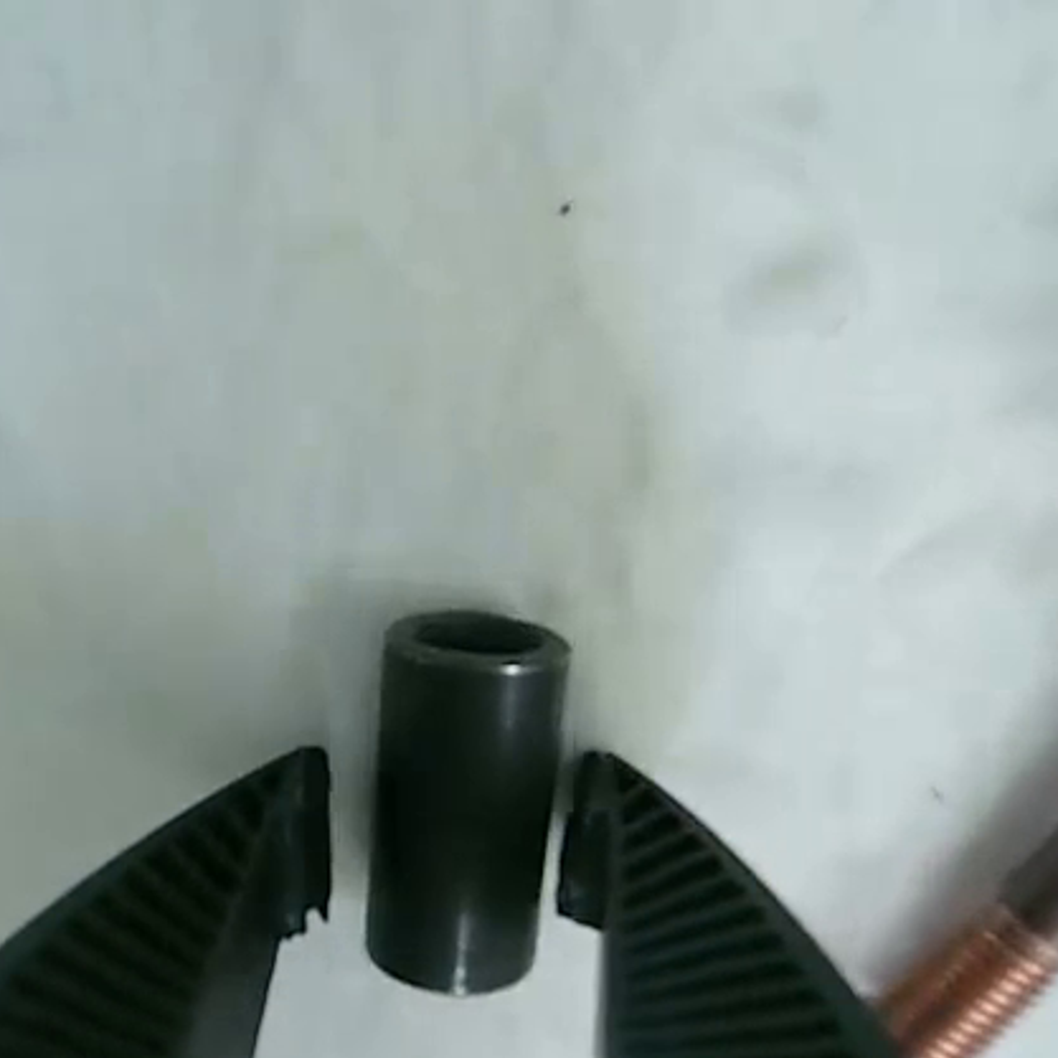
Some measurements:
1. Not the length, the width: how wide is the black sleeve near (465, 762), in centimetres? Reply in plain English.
The estimated width of the black sleeve near (465, 762) is 1.9 cm.
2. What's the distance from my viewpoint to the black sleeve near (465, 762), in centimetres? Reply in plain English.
Relative to the camera, the black sleeve near (465, 762) sits at a depth of 11.6 cm.
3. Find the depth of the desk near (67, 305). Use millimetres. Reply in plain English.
Relative to the camera, the desk near (67, 305) sits at a depth of 117 mm.
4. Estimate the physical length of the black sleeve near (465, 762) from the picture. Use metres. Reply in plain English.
At its longest, the black sleeve near (465, 762) measures roughly 0.040 m.
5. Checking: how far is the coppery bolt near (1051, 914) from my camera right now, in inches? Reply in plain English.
In camera coordinates, the coppery bolt near (1051, 914) has a depth of 4.9 in.
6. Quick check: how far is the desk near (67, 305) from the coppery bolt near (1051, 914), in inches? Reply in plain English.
The segment joining the desk near (67, 305) and the coppery bolt near (1051, 914) has a length of 4.8 in.
